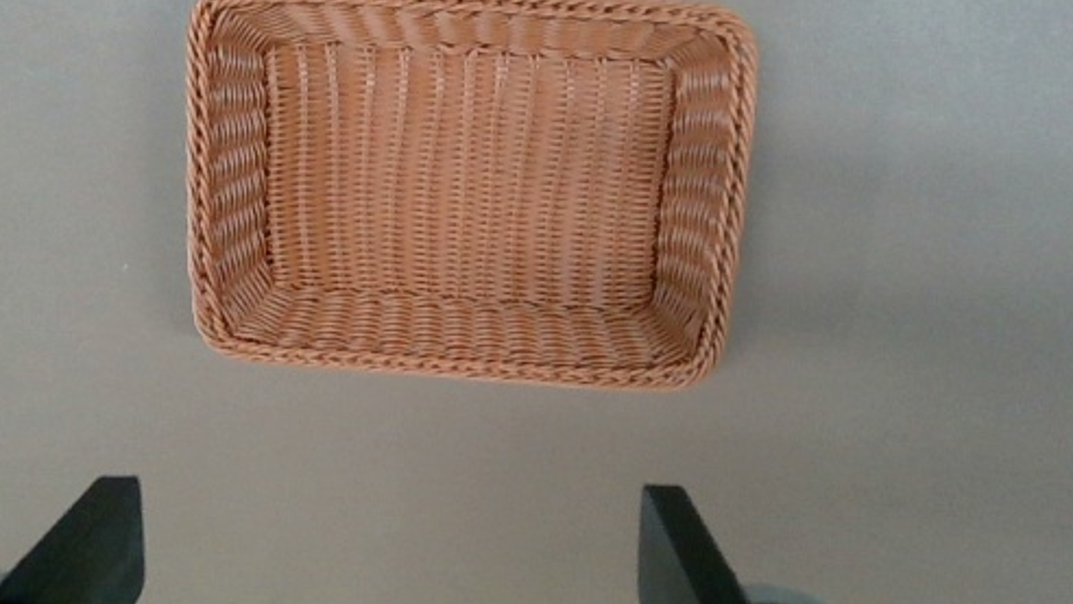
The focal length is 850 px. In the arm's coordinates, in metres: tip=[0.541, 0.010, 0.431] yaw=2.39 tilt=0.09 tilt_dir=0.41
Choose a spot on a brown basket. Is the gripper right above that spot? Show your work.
Brown basket: at (474, 182)
Spot straight below the gripper: (453, 195)
Offset right in the image ≈ 0.014 m
Offset up in the image ≈ 0.009 m
Image right, in the arm's axes = (cos(yaw), sin(yaw)) = (cos(2.39), sin(2.39)) = (-0.731, 0.683)
Image up, in the arm's axes = (-sin(yaw), cos(yaw)) = (-0.683, -0.731)
Move = offset right * image right + offset up * image up = 0.014 * (-0.731, 0.683) + 0.009 * (-0.683, -0.731) = (-0.016, 0.003) m
Target = tip + move = (0.541, 0.010) + (-0.016, 0.003) = (0.525, 0.013) m
Distance to move = sqrt((-0.016)^2 + 0.003^2) = 0.016 m
Lined up (within 0.02 m)? 0.016 < 0.02, so yes
